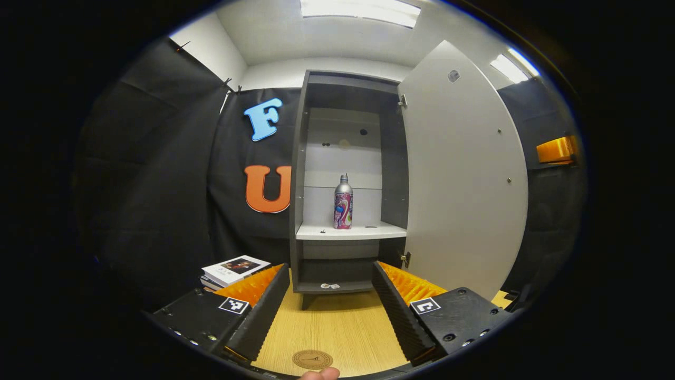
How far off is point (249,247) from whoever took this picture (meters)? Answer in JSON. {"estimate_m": 0.786}
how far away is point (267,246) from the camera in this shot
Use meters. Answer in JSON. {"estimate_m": 0.794}
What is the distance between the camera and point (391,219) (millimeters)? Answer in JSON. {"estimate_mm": 597}
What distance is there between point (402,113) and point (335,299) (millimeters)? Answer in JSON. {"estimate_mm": 811}
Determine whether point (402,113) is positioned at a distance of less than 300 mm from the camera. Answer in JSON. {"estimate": false}
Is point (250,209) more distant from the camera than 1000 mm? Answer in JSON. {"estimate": false}
